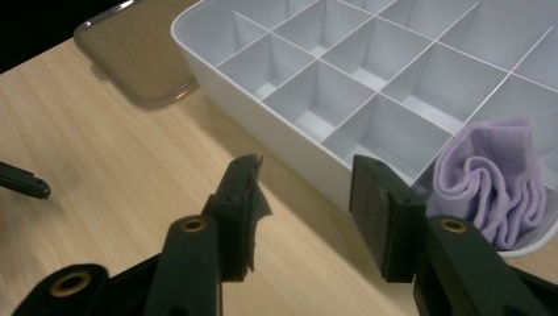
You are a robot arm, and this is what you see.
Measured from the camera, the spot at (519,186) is 6 inches away.
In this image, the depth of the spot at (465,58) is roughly 9 inches.
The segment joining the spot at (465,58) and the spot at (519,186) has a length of 5 inches.
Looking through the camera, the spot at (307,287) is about 8 inches away.
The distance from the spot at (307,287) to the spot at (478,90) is 8 inches.
